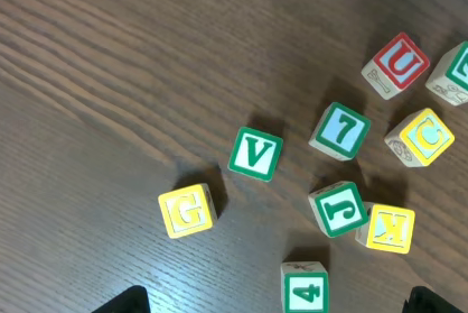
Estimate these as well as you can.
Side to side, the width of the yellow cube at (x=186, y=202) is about 0.03 m.
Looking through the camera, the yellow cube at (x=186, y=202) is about 0.24 m away.
